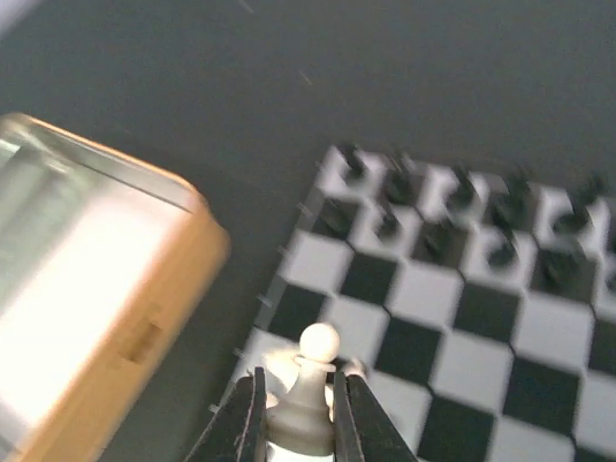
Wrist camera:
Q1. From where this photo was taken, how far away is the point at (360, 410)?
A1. 7.3 cm

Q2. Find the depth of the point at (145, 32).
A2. 43.8 cm

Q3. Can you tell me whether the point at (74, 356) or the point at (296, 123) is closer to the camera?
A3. the point at (74, 356)

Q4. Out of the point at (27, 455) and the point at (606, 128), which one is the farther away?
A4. the point at (606, 128)

